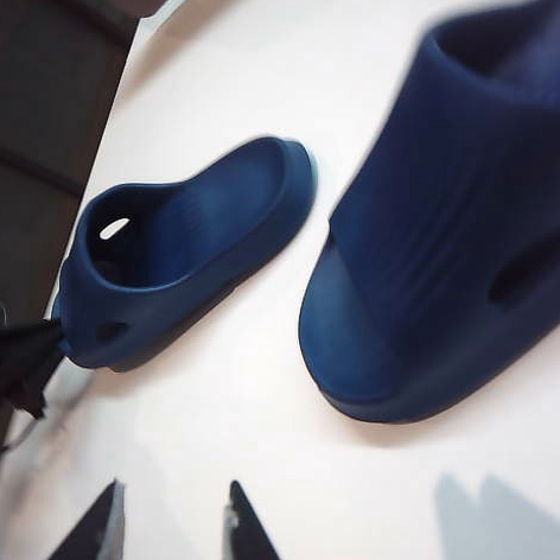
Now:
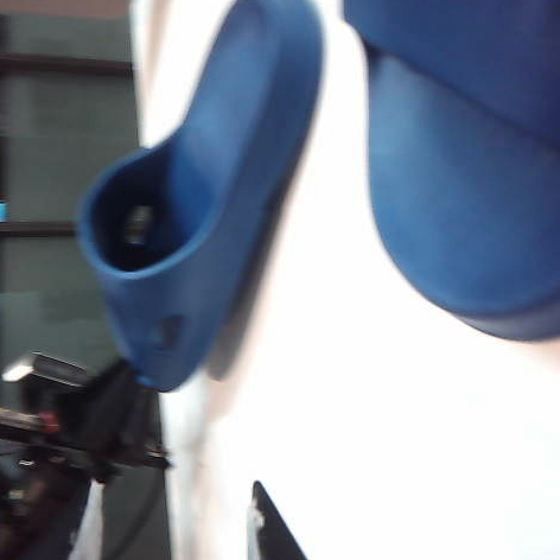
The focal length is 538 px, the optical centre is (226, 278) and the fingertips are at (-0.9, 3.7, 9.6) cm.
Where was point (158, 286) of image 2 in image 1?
[125, 300]
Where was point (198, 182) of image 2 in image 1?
[181, 236]
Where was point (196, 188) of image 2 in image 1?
[178, 239]
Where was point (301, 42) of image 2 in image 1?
[298, 202]
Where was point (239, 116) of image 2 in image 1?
[235, 213]
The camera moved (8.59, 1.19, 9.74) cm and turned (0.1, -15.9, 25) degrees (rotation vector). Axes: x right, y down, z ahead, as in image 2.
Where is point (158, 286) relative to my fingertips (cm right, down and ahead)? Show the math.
In image 1: (125, 300)
Lens distortion: small
Corrected for the turn = (125, 300) rotated by (-0.1, 15.9, -25) degrees = (290, 309)
Parallax in x = 290 - 158 = 132 px
Pixels from centre = 290 - 226 = 64 px
Depth = (focal length × move right - pixels from centre × move ahead) / parallax = (538 × 8.59 - 64 × 9.74) / 132 = (4621.42 - 623.36) / 132 = 3998.06 / 132 = 30.3 cm
Right of the camera = (x - centre x) × depth / focal length = (158 - 226) × 30.3 / 538 = -3.8 cm
Down from the camera = (y - centre y) × depth / focal length = (286 - 278) × 30.3 / 538 = 0.5 cm
From the fingertips = (right, down, depth) - fingertips = (-3.8, 0.5, 30.3) - (-0.9, 3.7, 9.6) = (-2.9, -3.2, 20.7) cm
Between the fingers? no
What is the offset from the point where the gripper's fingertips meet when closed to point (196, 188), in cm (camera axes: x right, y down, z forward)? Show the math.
In image 1: (178, 239)
Lens distortion: small
Corrected for the turn = (178, 239) rotated by (-0.1, 15.9, -25) degrees = (312, 231)
Parallax in x = 312 - 196 = 116 px
Pixels from centre = 312 - 226 = 86 px
Depth = (focal length × move right - pixels from centre × move ahead) / parallax = (538 × 8.59 - 86 × 9.74) / 116 = (4621.42 - 837.64) / 116 = 3783.78 / 116 = 32.6 cm
Right of the camera = (x - centre x) × depth / focal length = (196 - 226) × 32.6 / 538 = -1.8 cm
Down from the camera = (y - centre y) × depth / focal length = (188 - 278) × 32.6 / 538 = -5.5 cm
From the fingertips = (right, down, depth) - fingertips = (-1.8, -5.5, 32.6) - (-0.9, 3.7, 9.6) = (-0.9, -9.2, 23.0) cm
Between the fingers? no
